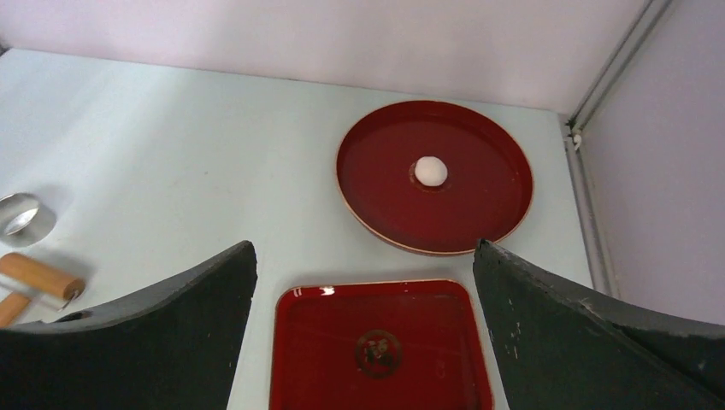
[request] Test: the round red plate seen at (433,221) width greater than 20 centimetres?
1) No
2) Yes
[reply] 2)
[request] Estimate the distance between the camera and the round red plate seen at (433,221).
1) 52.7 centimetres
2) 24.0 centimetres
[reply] 1)
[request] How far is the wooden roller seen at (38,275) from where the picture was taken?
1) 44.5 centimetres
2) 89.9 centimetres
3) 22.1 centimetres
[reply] 1)
